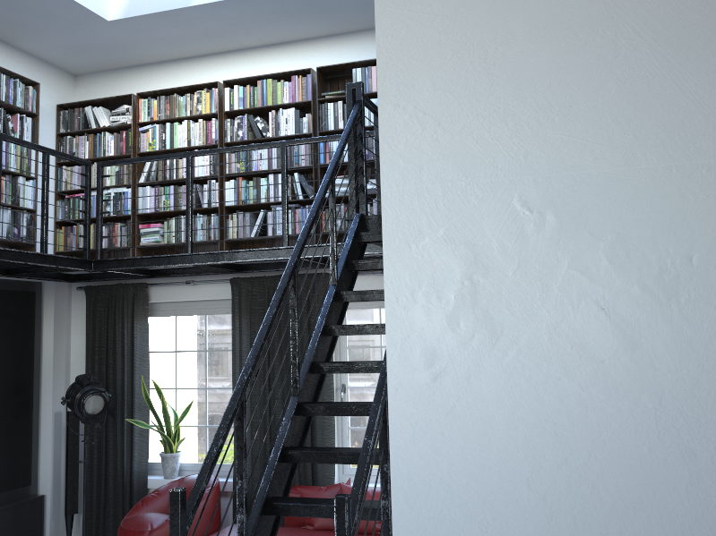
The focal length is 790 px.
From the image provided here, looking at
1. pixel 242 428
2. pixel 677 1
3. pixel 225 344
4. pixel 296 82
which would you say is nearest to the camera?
pixel 677 1

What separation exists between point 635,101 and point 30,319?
6691 mm

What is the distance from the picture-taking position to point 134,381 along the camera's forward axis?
734 cm

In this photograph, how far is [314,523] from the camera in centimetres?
613

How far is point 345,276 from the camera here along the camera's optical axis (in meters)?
4.29

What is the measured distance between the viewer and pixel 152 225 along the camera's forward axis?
23.5 ft

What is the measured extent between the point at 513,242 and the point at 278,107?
5371mm

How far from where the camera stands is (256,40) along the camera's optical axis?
713 cm

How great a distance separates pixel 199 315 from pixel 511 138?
19.3 feet

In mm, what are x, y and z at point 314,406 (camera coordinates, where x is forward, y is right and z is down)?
(3538, -195, 613)

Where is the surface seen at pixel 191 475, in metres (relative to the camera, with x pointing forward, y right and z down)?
(6.92, -1.44, 1.79)

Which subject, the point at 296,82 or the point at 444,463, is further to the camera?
the point at 296,82

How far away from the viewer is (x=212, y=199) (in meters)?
7.01

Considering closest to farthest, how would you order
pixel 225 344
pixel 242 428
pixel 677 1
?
pixel 677 1 → pixel 242 428 → pixel 225 344

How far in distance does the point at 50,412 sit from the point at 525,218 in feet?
21.6

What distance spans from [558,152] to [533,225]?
7.1 inches

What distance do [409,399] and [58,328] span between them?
636 cm

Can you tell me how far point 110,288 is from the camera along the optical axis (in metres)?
7.47

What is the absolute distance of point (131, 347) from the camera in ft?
24.0

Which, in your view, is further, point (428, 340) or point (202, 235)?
point (202, 235)

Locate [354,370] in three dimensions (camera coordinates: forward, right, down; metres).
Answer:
(3.69, -0.02, 0.47)

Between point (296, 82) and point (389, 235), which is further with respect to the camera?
point (296, 82)

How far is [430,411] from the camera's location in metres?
1.88
